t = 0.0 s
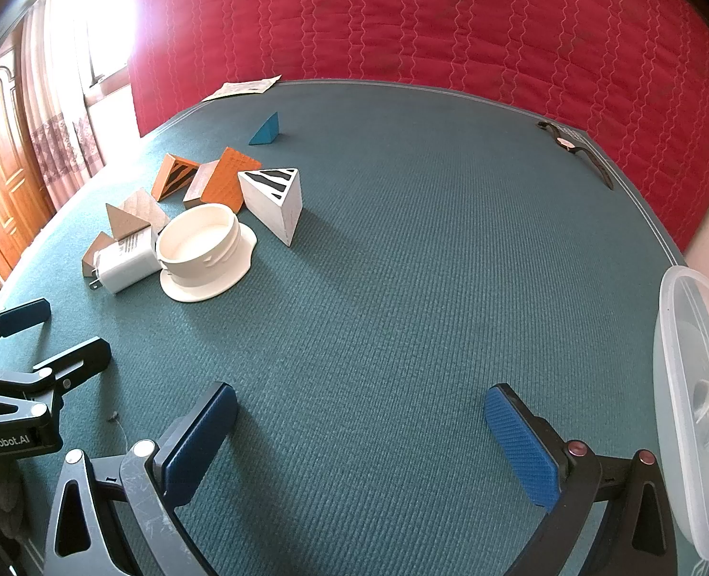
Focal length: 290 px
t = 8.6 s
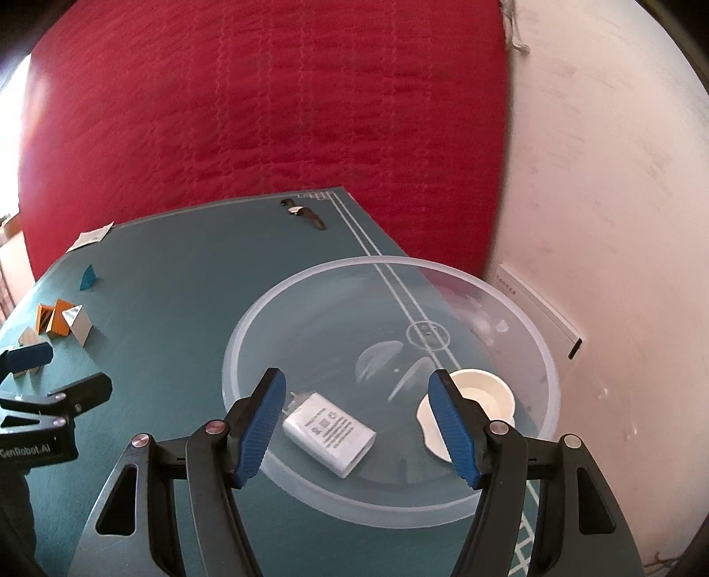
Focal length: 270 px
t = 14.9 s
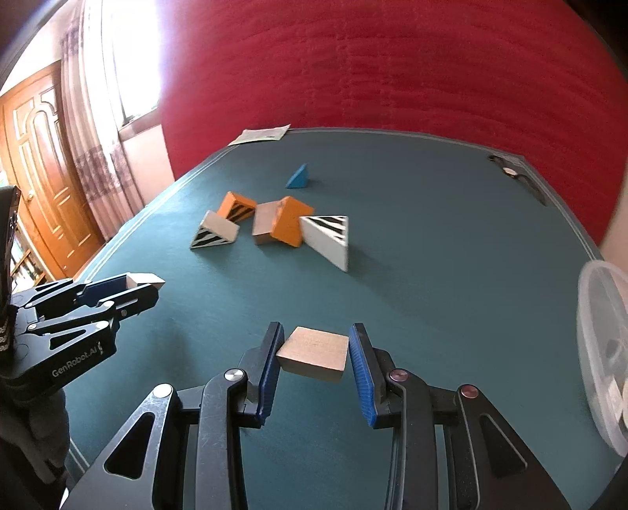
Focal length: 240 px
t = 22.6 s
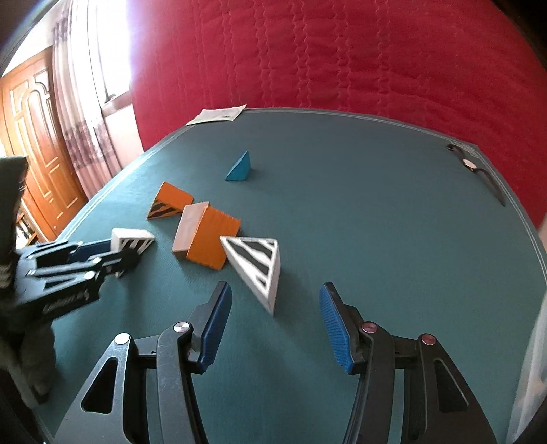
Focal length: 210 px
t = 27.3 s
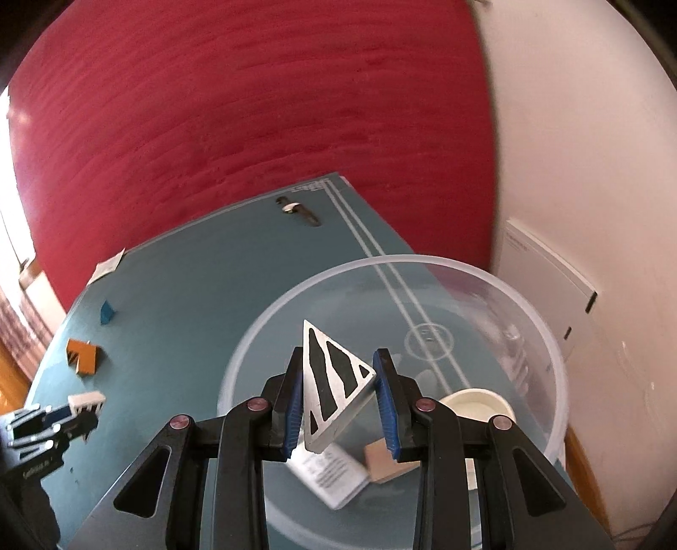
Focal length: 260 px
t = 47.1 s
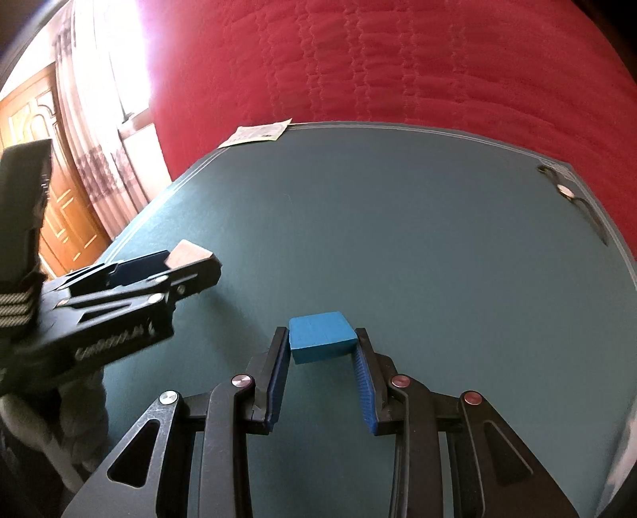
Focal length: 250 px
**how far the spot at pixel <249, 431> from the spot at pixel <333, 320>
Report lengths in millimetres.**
69 mm

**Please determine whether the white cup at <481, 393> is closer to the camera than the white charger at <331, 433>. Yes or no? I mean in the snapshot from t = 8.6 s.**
No

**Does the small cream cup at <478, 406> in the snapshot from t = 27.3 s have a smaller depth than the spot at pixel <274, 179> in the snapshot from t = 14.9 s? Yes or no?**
Yes

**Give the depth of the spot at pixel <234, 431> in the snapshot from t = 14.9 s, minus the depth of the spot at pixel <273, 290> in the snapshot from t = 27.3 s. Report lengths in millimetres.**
-229 mm

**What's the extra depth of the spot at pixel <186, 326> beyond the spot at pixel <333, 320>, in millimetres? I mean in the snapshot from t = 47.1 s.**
44 mm

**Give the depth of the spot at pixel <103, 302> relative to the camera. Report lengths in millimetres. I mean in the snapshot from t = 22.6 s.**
141 mm

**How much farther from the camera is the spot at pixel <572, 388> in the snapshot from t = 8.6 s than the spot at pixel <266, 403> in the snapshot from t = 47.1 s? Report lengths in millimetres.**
455 mm

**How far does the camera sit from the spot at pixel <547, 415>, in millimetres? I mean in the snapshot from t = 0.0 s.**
100 mm

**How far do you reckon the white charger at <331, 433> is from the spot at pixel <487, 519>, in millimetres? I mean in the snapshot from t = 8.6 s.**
101 mm

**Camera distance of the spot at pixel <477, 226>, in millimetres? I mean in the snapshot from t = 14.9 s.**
228 mm

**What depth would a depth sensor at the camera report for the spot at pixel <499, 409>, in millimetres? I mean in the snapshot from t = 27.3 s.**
116 mm

